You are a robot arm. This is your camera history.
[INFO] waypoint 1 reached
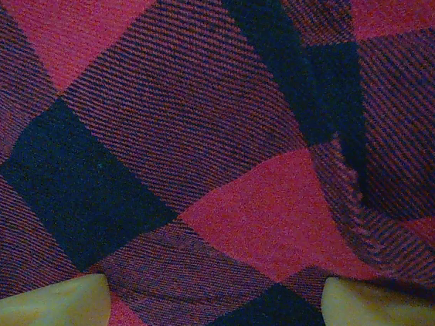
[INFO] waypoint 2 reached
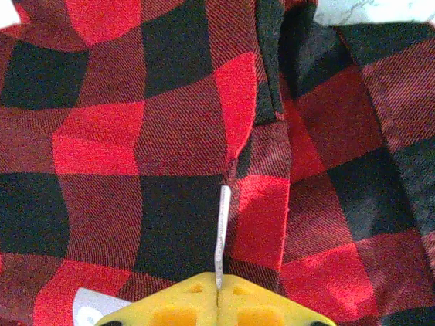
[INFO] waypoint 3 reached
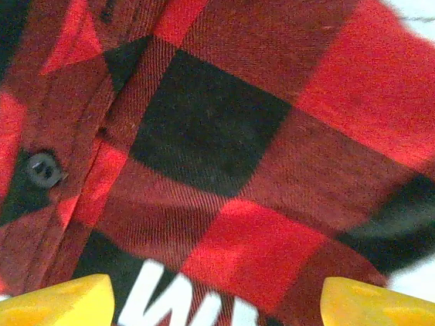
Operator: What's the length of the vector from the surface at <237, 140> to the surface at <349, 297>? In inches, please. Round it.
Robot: About 3 inches
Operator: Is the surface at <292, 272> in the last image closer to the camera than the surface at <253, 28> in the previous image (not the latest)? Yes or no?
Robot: No
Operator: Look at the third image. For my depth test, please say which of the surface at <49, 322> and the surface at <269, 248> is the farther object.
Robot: The surface at <269, 248>
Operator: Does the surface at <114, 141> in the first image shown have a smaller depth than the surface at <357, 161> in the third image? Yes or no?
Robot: Yes
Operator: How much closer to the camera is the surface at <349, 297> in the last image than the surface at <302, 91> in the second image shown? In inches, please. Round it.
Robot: 3 inches
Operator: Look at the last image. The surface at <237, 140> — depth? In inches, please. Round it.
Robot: About 5 inches
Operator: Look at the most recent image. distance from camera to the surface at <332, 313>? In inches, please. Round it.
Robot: About 3 inches
